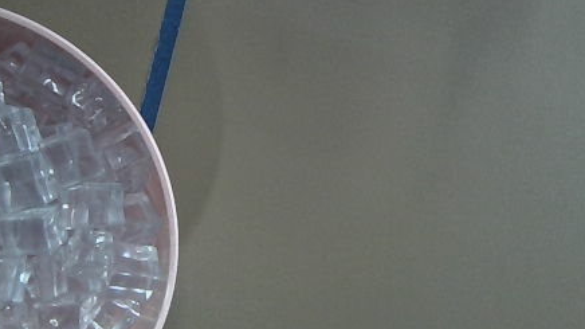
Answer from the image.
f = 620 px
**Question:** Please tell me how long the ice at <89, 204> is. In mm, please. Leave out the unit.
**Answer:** 30

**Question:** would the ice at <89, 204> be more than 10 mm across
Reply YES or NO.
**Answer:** YES

